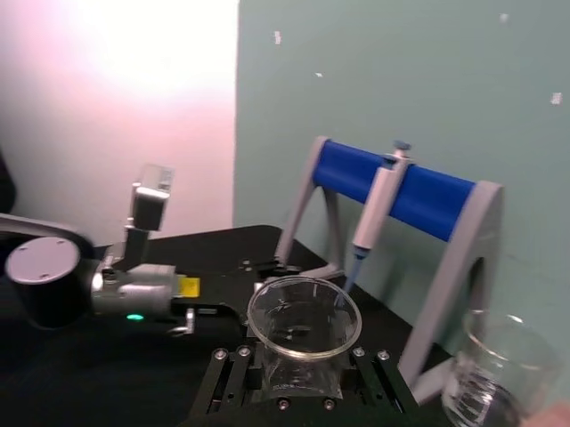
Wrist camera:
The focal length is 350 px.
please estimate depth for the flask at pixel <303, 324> Approx. 17.7cm
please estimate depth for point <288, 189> Approx. 86.0cm
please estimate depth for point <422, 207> Approx. 40.7cm
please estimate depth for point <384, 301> Approx. 62.1cm
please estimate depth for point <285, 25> Approx. 79.0cm
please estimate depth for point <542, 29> Approx. 37.1cm
